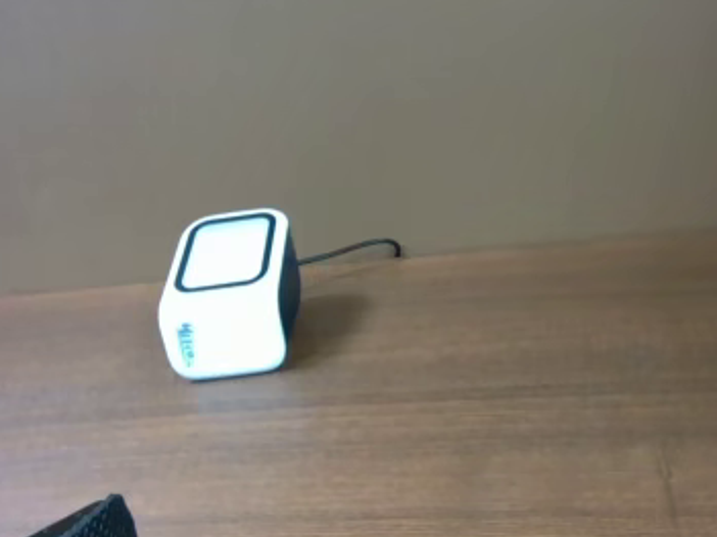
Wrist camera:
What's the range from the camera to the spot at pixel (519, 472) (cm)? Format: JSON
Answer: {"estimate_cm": 35.8}
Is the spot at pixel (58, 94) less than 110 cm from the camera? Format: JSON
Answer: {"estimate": true}
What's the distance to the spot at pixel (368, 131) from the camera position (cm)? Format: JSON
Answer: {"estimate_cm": 60.5}
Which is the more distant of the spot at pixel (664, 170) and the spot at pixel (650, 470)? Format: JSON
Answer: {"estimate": "spot at pixel (664, 170)"}
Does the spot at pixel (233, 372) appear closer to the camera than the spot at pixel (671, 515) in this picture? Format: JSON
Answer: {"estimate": false}
